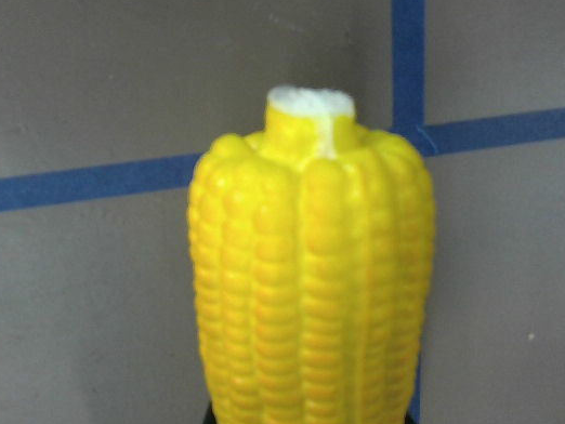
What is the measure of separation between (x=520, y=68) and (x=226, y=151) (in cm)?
10.6

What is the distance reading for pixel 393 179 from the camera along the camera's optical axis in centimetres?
9.6

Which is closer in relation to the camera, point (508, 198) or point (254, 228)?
point (254, 228)

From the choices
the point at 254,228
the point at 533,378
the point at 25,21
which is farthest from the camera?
the point at 533,378

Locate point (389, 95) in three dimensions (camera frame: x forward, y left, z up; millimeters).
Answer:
(154, -32, 35)

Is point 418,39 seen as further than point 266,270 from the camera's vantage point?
Yes

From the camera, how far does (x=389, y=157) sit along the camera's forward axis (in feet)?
0.319

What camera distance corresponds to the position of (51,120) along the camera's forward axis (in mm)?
142

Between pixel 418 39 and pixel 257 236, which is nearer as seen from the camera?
pixel 257 236

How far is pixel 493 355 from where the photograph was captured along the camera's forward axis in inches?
7.61

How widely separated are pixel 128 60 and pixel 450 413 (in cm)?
17.6

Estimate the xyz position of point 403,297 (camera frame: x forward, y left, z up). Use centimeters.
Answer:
(10.2, -2.4, -1.7)

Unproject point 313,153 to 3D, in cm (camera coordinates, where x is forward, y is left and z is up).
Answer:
(9.5, -0.6, 1.1)

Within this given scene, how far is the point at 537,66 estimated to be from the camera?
0.158 meters

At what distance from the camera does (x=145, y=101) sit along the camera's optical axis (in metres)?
0.144

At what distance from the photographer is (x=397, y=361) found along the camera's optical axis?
0.353ft

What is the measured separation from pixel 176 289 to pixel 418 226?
0.304 ft

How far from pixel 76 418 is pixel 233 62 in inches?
5.33

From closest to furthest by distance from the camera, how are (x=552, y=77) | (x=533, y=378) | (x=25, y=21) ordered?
(x=25, y=21) < (x=552, y=77) < (x=533, y=378)

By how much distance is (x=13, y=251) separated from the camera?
15.2cm

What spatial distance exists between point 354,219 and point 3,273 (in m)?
0.120

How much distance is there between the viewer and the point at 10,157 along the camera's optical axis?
14.3cm

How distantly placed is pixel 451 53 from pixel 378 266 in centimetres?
8.8
